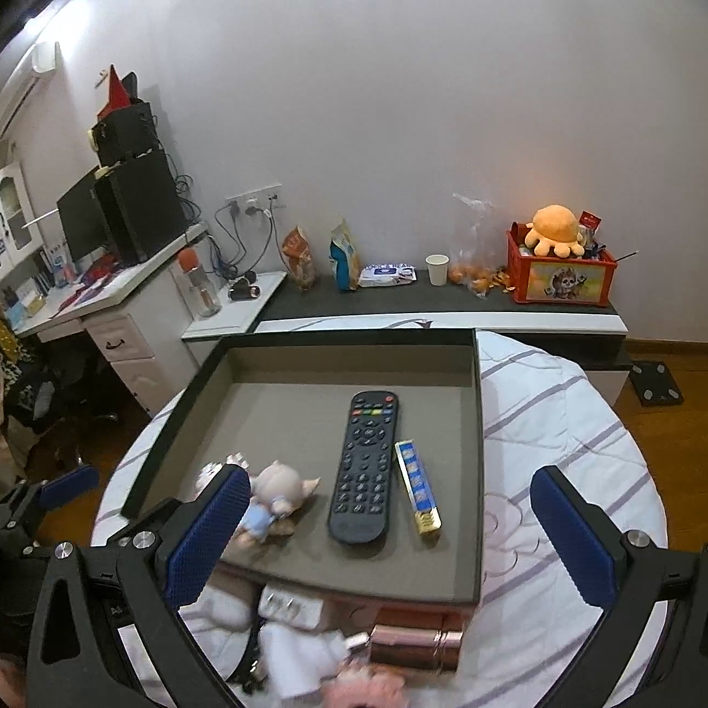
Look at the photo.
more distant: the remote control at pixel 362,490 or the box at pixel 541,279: The box
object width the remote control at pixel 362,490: 1.6 in
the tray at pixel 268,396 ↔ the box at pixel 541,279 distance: 33.5 in
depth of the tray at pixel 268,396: 13.8 in
